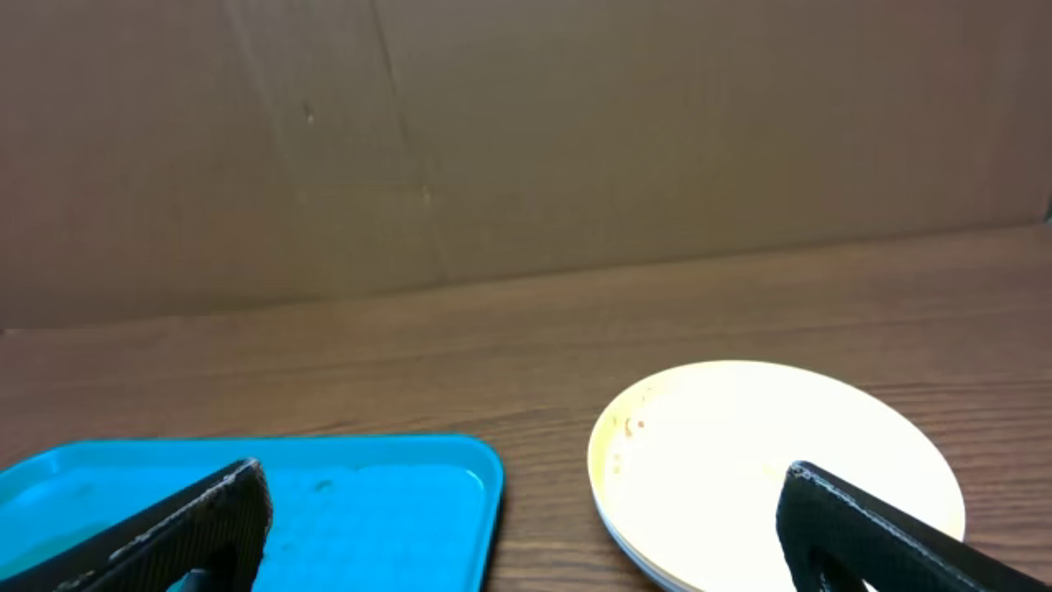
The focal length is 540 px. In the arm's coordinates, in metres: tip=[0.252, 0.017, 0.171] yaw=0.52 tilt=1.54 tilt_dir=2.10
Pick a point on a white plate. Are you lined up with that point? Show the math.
White plate: at (707, 428)
Where the gripper would land if it went straight down: below the picture
Error right in the picture ≈ 0.093 m
Error up in the picture ≈ 0.201 m
Picture right, in the arm's axes = (cos(yaw), sin(yaw)) = (cos(0.52), sin(0.52)) = (0.868, 0.497)
Picture up, in the arm's axes = (-sin(yaw), cos(yaw)) = (-0.497, 0.868)
Move = error right × picture right + error up × picture up = 0.093 × (0.868, 0.497) + 0.201 × (-0.497, 0.868) = (-0.019, 0.221) m
Target = tip + move = (0.252, 0.017) + (-0.019, 0.221) = (0.233, 0.238) m
Length of the move = √((-0.019)² + 0.221²) = 0.222 m
Lined up (within 0.02 m)? 0.222 ≥ 0.02, so no
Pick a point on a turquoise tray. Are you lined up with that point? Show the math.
Turquoise tray: at (385, 499)
Where the gripper would land if it went straight down: below the picture
Error right in the picture ≈ -0.121 m
Error up in the picture ≈ 0.182 m
Picture right, in the arm's axes = (cos(yaw), sin(yaw)) = (cos(0.52), sin(0.52)) = (0.868, 0.497)
Picture up, in the arm's axes = (-sin(yaw), cos(yaw)) = (-0.497, 0.868)
Move = error right × picture right + error up × picture up = -0.121 × (0.868, 0.497) + 0.182 × (-0.497, 0.868) = (-0.195, 0.098) m
Target = tip + move = (0.252, 0.017) + (-0.195, 0.098) = (0.057, 0.115) m
Length of the move = √((-0.195)² + 0.098²) = 0.218 m
Lined up (within 0.02 m)? 0.218 ≥ 0.02, so no
